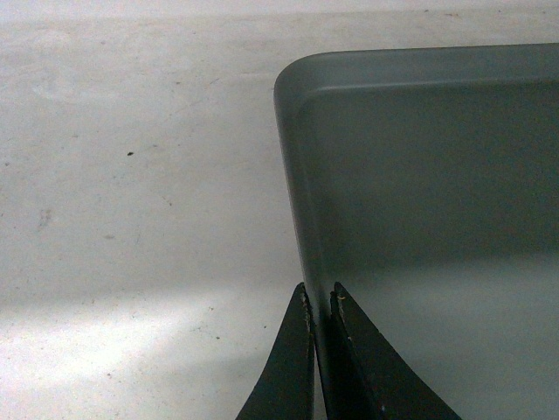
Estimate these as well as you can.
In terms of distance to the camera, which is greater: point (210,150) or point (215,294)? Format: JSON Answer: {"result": "point (210,150)"}
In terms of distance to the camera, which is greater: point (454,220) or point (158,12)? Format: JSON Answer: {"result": "point (158,12)"}
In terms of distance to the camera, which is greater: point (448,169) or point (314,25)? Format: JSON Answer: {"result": "point (314,25)"}
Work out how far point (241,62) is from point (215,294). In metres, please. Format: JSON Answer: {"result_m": 0.162}
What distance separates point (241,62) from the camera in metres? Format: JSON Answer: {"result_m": 0.224}
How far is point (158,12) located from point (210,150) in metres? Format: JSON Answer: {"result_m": 0.158}
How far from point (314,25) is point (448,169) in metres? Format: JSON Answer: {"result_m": 0.177}
